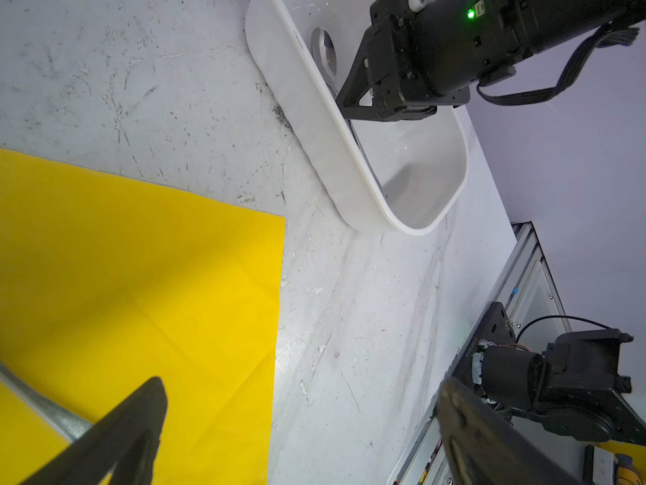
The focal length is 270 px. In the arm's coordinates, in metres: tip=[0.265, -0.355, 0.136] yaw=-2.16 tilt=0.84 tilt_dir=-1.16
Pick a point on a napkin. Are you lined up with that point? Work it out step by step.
Napkin: pixel (134, 272)
Where the gripper would land if lowered vertically: (216, 350)
Error right in the image ~ -0.054 m
Error up in the image ~ 0.048 m
Image right, in the arm's axes = (cos(yaw), sin(yaw)) = (cos(-2.16), sin(-2.16)) = (-0.556, -0.831)
Image up, in the arm's axes = (-sin(yaw), cos(yaw)) = (0.831, -0.556)
Move = error right * image right + error up * image up = -0.054 * (-0.556, -0.831) + 0.048 * (0.831, -0.556) = (0.070, 0.018) m
Goal = tip + move = (0.265, -0.355) + (0.070, 0.018) = (0.335, -0.337) m
Length of the move = sqrt(0.070**2 + 0.018**2) = 0.072 m
Lined up (within 0.02 m)? 0.072 >= 0.02, so no
